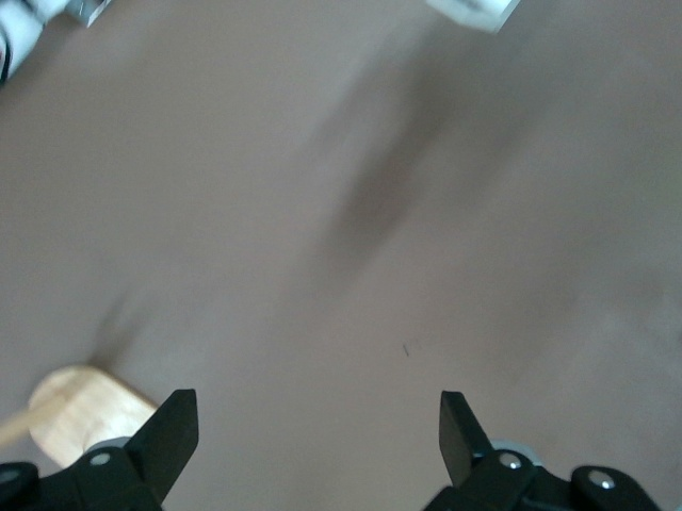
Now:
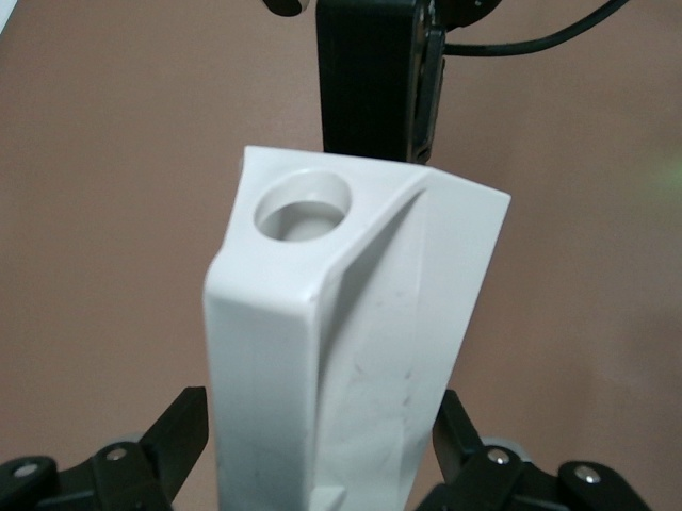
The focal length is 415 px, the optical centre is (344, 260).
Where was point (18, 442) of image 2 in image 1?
[134, 180]
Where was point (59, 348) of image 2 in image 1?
[181, 122]
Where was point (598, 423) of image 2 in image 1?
[567, 334]
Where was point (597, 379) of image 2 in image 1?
[580, 302]
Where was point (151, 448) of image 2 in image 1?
on the gripper
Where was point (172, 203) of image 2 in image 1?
[300, 40]
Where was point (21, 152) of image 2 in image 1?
out of view
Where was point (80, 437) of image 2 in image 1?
[178, 193]
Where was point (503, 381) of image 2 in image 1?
[507, 275]
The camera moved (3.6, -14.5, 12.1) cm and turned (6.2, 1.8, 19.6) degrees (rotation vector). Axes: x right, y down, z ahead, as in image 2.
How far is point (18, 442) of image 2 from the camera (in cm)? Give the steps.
Same point in image 1: (134, 180)
Lens distortion: small
Without the rotation = (134, 180) rotated by (-6.2, -1.8, -19.6) degrees = (111, 302)
Parallax in y = 302 - 442 = -140 px
Pixels from centre = 302 - 260 = 42 px
Depth = (focal length * move down - pixels from centre * move ahead) / parallax = (415 * (-14.5) - 42 * 12.1) / (-140) = (-6017.5 - 508.2) / (-140) = -6525.7 / (-140) = 46.6 cm
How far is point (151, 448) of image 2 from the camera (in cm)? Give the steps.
Same point in image 1: it moves with the camera, so can't triangulate
Depth by eye ≈ 11.5 cm
